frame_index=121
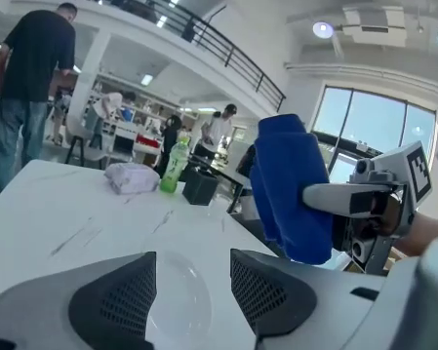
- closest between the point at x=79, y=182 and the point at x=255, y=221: point at x=79, y=182
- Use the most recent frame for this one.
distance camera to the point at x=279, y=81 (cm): 471.7
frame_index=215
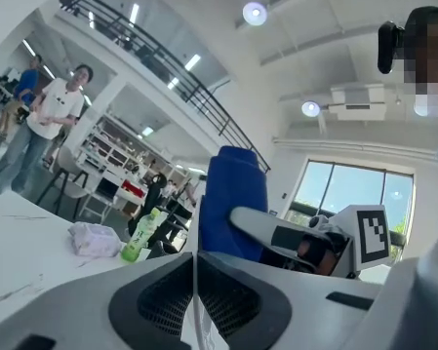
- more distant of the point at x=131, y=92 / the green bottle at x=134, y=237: point at x=131, y=92
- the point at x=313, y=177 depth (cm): 477.7
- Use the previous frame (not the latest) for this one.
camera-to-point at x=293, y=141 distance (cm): 13.7
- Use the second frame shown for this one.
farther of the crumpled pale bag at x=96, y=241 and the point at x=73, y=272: crumpled pale bag at x=96, y=241
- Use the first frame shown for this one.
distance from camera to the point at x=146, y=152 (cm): 293.2
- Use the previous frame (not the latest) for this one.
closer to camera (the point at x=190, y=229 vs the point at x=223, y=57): point at x=190, y=229
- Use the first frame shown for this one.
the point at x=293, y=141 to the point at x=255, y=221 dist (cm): 45.7
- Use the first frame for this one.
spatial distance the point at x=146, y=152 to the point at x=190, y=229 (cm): 303.6
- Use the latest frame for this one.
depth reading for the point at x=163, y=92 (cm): 269.2
